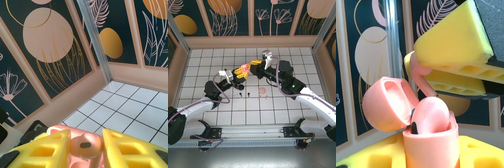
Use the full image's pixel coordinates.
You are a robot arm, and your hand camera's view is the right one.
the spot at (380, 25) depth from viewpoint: 0.835 metres
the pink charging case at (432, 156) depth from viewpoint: 0.065 metres
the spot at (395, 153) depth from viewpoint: 0.070 metres
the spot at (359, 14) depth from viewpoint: 0.739 metres
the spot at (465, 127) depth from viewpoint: 0.780 metres
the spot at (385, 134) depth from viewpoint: 0.866 metres
